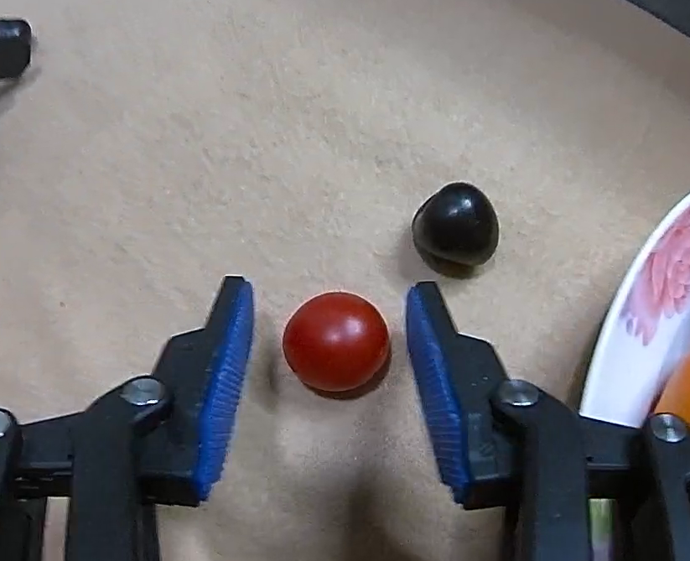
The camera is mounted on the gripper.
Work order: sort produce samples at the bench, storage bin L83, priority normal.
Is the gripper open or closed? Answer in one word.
Open

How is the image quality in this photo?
Fairly clear, slightly soft, with muted lighting

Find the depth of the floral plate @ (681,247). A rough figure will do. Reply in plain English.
The camera is 120 mm from the floral plate @ (681,247).

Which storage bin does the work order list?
The work order lists storage bin L83.

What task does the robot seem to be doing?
It seems to be picking up a small, round red object that looks like a tomato.

